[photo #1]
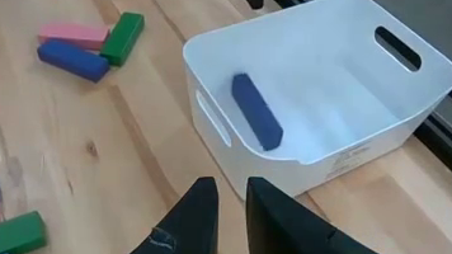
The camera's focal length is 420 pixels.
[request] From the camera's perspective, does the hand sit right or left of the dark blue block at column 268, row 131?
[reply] Left.
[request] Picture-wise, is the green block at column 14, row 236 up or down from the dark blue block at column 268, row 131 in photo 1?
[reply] Down.
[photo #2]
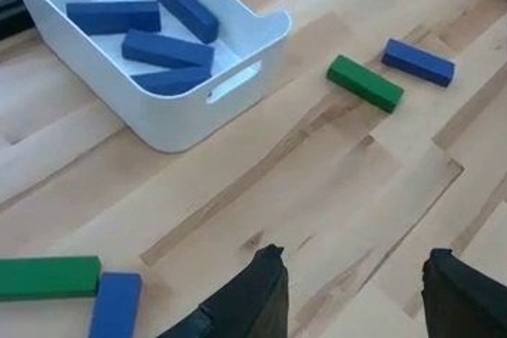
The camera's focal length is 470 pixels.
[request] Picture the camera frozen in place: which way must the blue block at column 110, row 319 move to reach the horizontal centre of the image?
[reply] Right.
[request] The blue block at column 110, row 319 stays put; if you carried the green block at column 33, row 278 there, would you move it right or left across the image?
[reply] Right.
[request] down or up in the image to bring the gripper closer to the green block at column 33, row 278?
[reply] Down.
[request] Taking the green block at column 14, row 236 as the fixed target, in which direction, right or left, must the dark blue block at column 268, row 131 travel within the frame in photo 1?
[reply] Left.
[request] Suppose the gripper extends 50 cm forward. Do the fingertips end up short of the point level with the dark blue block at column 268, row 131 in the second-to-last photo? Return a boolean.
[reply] False
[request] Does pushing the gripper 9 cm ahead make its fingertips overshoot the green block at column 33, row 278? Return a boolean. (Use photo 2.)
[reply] False
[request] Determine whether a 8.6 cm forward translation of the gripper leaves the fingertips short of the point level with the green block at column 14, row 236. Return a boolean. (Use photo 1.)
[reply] True
